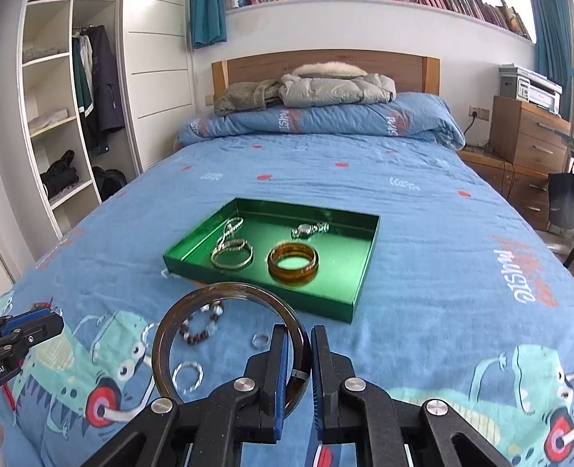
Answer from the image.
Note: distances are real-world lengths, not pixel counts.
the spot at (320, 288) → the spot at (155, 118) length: 168.0 centimetres
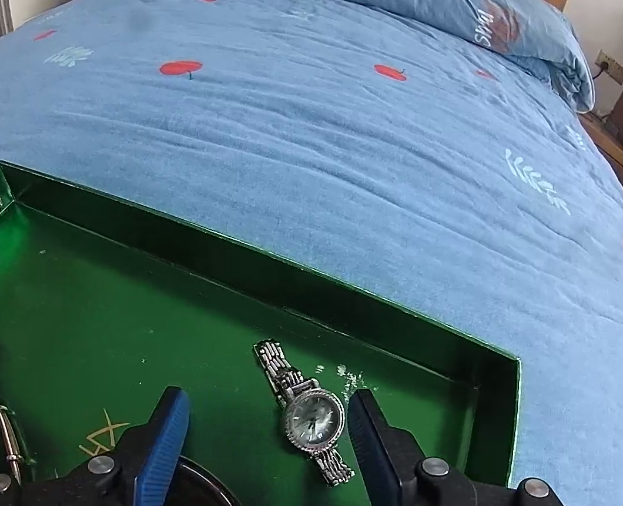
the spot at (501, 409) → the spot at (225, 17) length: 60.3 centimetres
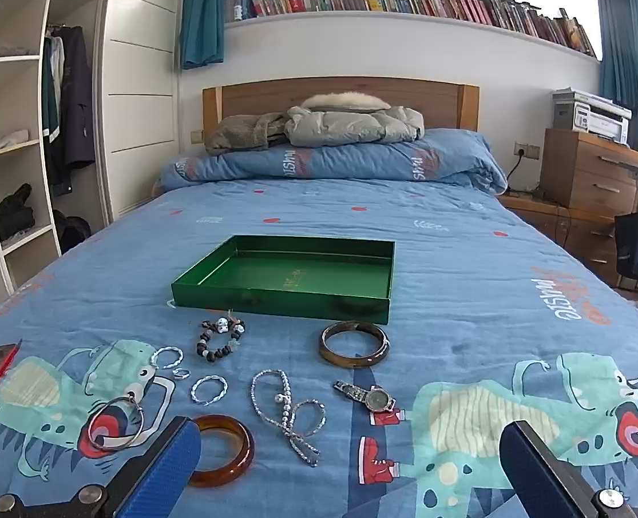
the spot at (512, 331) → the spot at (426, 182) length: 117.3 centimetres
